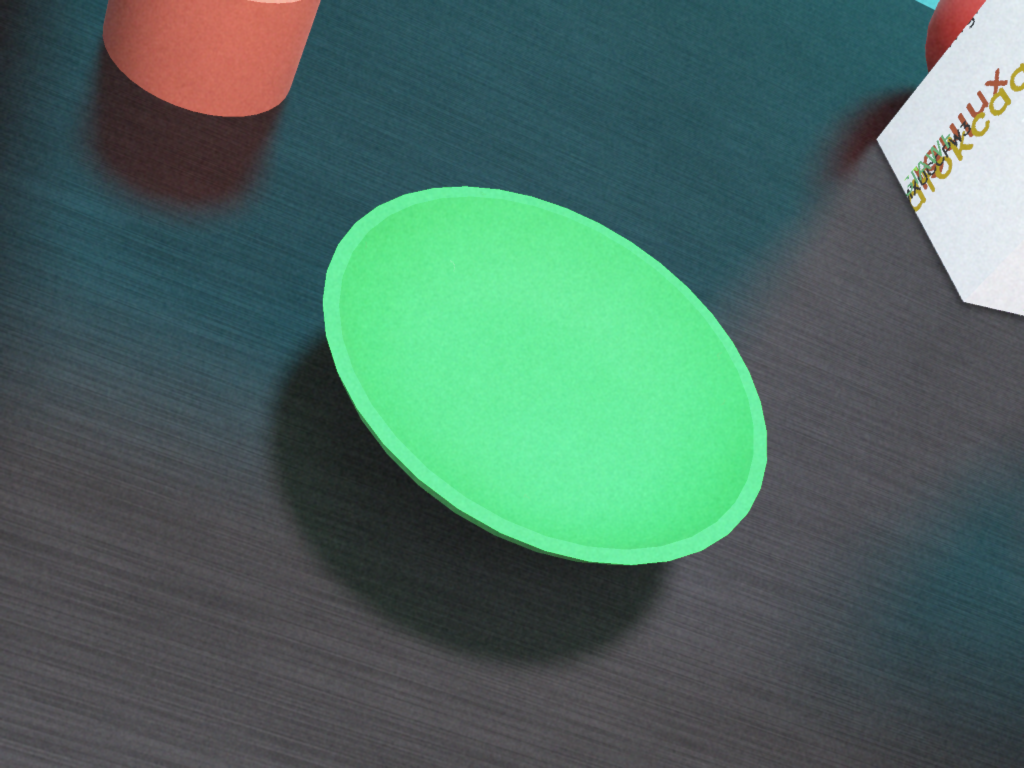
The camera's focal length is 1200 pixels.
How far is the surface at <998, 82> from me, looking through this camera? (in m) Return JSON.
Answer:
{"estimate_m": 0.346}
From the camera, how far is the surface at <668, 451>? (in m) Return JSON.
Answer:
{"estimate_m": 0.245}
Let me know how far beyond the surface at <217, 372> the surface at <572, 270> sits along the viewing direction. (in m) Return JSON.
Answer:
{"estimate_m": 0.045}
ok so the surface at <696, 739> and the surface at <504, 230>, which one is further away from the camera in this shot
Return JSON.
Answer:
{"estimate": "surface at <504, 230>"}
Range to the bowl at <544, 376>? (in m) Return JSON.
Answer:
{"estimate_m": 0.247}
